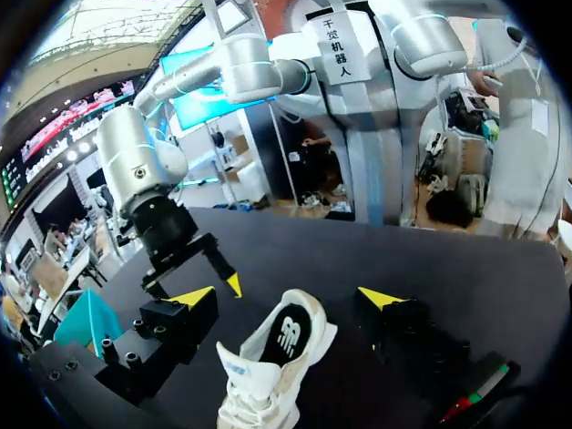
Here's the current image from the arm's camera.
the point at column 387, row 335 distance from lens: 5.6 centimetres
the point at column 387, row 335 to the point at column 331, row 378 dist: 26.1 centimetres
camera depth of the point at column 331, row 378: 21.2 centimetres
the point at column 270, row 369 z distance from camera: 13.7 centimetres
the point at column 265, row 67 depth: 33.9 centimetres
